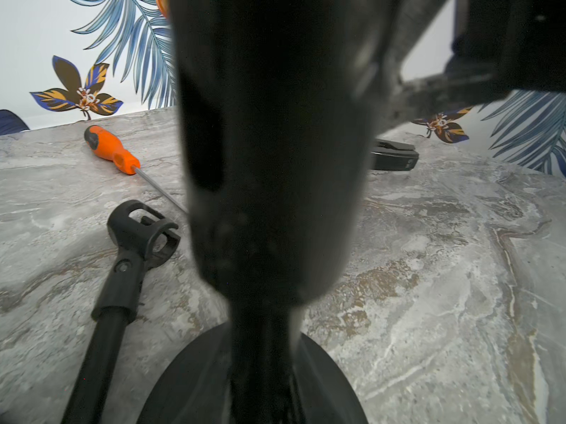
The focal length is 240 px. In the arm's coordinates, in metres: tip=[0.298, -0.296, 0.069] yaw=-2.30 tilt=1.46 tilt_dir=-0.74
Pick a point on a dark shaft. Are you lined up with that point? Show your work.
Dark shaft: pixel (90, 389)
Spot straight below the gripper: (251, 401)
Offset right in the picture ≈ -0.079 m
Offset up in the picture ≈ -0.003 m
Picture right, in the arm's axes = (cos(yaw), sin(yaw)) = (cos(-2.30), sin(-2.30)) = (-0.666, -0.746)
Picture up, in the arm's axes = (-sin(yaw), cos(yaw)) = (0.746, -0.666)
Move = offset right × picture right + offset up × picture up = -0.079 × (-0.666, -0.746) + (-0.003) × (0.746, -0.666) = (0.050, 0.061) m
Goal = tip + move = (0.298, -0.296) + (0.050, 0.061) = (0.348, -0.235) m
Distance to move = √(0.050² + 0.061²) = 0.079 m
Lined up (within 0.02 m)? 0.079 ≥ 0.02, so no
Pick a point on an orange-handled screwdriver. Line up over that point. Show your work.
Orange-handled screwdriver: pixel (104, 143)
Spot straight below the gripper: (251, 401)
Offset right in the picture ≈ -0.192 m
Offset up in the picture ≈ 0.232 m
Picture right, in the arm's axes = (cos(yaw), sin(yaw)) = (cos(-2.30), sin(-2.30)) = (-0.666, -0.746)
Picture up, in the arm's axes = (-sin(yaw), cos(yaw)) = (0.746, -0.666)
Move = offset right × picture right + offset up × picture up = -0.192 × (-0.666, -0.746) + 0.232 × (0.746, -0.666) = (0.301, -0.011) m
Goal = tip + move = (0.298, -0.296) + (0.301, -0.011) = (0.599, -0.307) m
Distance to move = √(0.301² + (-0.011)²) = 0.301 m
Lined up already (within 0.02 m)? 0.301 ≥ 0.02, so no
